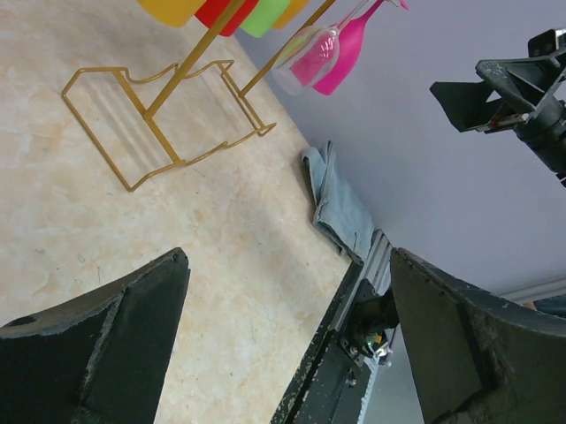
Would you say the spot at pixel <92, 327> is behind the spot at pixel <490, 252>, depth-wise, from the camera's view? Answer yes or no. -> no
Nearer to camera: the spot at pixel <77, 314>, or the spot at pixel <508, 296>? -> spot at pixel <77, 314>
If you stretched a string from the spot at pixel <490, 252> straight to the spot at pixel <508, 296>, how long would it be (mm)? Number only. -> 127
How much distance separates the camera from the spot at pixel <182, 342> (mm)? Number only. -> 414
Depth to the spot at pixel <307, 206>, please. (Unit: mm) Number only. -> 735
